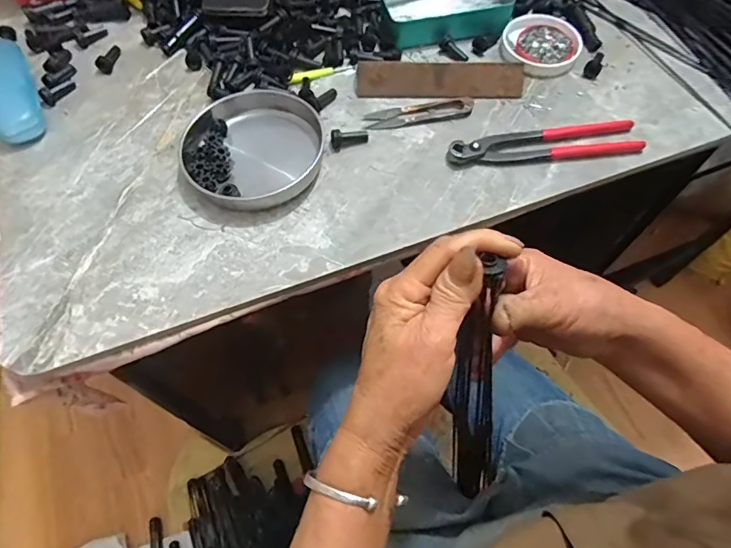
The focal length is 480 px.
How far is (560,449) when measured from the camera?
1.734ft

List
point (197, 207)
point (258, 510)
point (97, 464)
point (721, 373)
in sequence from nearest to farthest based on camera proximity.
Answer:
point (721, 373), point (197, 207), point (258, 510), point (97, 464)

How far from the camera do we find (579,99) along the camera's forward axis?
0.545m

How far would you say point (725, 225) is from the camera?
117.7 cm

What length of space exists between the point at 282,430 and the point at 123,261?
75.1 centimetres

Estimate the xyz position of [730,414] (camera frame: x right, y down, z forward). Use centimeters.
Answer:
(24.5, 9.5, 32.4)

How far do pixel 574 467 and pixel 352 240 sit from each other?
13.17 inches

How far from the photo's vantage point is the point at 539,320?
0.308 m

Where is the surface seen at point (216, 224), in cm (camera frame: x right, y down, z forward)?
(-14.3, -4.7, 45.8)

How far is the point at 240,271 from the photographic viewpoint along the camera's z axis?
17.07 inches

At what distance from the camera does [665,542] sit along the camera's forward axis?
0.888ft

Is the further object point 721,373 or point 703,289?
point 703,289

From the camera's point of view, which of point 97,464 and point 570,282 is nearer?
point 570,282

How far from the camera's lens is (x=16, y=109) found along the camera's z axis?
0.504m

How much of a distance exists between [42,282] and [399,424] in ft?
1.172

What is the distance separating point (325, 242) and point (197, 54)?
303mm

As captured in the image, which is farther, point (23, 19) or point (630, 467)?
point (23, 19)

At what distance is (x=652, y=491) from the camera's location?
0.322 m

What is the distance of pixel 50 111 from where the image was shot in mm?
530

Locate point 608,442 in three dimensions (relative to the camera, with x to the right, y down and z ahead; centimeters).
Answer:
(26.8, 18.7, 53.4)

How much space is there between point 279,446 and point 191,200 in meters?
0.812

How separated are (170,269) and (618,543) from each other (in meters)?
0.396

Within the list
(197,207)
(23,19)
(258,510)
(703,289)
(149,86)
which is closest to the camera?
(197,207)
